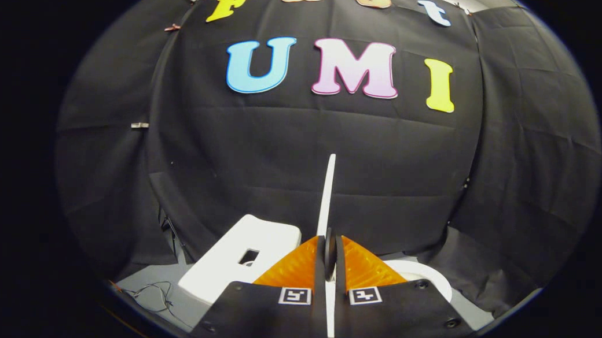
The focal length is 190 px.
Operator: Please report the distance between the lens and the surface at (336, 106). Roughly is fine.
Robot: Roughly 749 millimetres.
Operator: Please report the distance between the lens and the surface at (231, 151). Roughly is fine.
Robot: Roughly 872 millimetres.
Operator: Please report the distance between the lens and the surface at (369, 108). Roughly is fine.
Robot: Roughly 730 millimetres.
Operator: Please report the distance between the lens and the surface at (191, 230). Roughly is fine.
Robot: Roughly 1055 millimetres.
Operator: Please report the distance between the lens and the surface at (256, 124). Roughly is fine.
Robot: Roughly 818 millimetres.
Operator: Please report the distance between the lens and the surface at (338, 196). Roughly is fine.
Robot: Roughly 873 millimetres.
